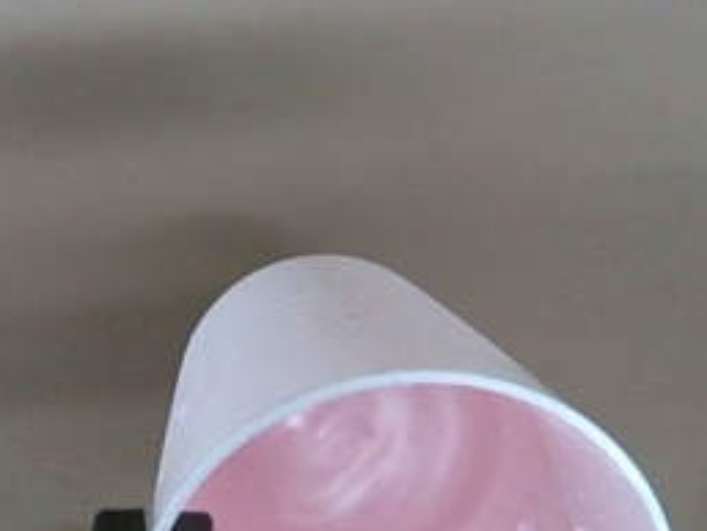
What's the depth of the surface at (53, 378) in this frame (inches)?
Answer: 12.5in
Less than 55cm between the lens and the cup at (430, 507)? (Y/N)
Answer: Y
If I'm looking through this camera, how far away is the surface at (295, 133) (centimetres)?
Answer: 31.3cm
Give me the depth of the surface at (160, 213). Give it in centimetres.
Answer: 31.0cm
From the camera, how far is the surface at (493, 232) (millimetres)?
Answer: 341mm
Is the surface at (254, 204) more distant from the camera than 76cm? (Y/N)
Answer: N
